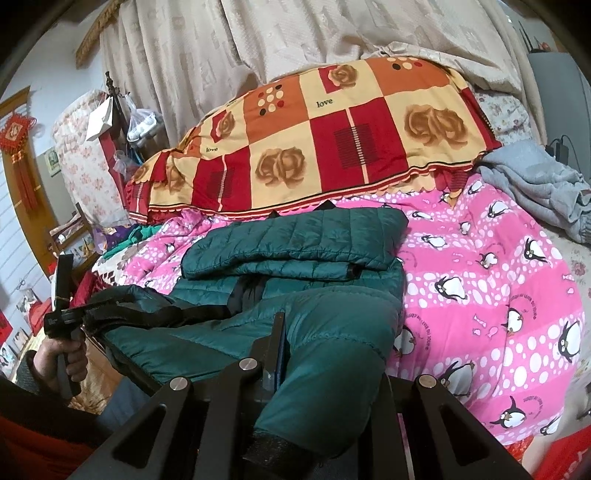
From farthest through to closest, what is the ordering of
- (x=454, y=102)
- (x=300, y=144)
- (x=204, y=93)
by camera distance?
(x=204, y=93) > (x=300, y=144) > (x=454, y=102)

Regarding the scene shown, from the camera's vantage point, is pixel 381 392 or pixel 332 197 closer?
pixel 381 392

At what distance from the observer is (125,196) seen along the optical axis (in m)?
0.774

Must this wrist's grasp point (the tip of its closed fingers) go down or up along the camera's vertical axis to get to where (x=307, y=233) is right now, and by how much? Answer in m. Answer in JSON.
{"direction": "up", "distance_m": 0.075}

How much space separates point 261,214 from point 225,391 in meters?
0.742

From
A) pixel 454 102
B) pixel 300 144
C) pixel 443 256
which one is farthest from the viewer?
pixel 300 144

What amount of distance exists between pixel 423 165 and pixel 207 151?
2.736 feet

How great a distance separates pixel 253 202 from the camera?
0.785 meters

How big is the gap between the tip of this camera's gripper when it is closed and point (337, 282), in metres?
0.181

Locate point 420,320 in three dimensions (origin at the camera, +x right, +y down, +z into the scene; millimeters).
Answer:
(153, 75, 243)

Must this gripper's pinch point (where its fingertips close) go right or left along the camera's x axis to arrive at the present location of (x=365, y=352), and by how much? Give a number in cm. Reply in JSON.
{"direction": "right", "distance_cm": 2.4}

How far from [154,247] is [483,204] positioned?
968 mm

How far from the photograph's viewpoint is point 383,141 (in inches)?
21.90

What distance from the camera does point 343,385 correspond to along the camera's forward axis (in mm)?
62

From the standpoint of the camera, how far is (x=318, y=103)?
62.6cm

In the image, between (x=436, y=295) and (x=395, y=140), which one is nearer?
(x=436, y=295)

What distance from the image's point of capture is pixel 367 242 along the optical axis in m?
0.297

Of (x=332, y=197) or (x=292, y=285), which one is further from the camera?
(x=332, y=197)

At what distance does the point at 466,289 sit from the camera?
0.808 feet

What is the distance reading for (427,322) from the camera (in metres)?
0.236

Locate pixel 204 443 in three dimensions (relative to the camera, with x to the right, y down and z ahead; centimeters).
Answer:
(-2.4, 4.8, 4.1)

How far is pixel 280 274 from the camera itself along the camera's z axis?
34.0 cm

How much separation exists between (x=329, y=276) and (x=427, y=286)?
141mm

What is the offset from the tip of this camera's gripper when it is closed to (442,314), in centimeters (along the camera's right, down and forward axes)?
(18.2, 3.2, 10.5)

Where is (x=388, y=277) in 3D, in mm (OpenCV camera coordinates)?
(121, 23, 282)

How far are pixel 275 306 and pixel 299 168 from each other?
590 millimetres

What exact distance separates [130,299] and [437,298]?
1.566ft
